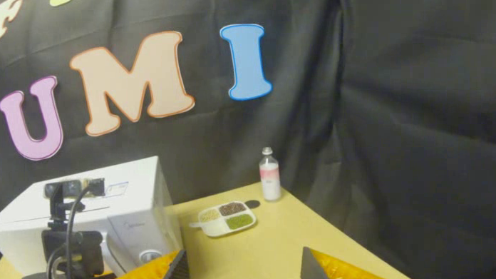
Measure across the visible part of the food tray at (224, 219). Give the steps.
Actual span: about 16.6 cm
Edges: (196, 227), (251, 211)
Apparent span = sqrt((251 - 196)^2 + (227 - 211)^2) = 57 px
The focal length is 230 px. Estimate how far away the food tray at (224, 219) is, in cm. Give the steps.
Depth = focal length * actual span / apparent span = 230 * 16.6 / 57 = 67.0 cm
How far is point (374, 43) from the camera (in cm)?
56.9
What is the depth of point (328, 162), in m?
0.89
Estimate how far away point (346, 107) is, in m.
0.77
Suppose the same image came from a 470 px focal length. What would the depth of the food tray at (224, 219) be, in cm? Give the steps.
Depth = focal length * actual span / apparent span = 470 * 16.6 / 57 = 136.9 cm
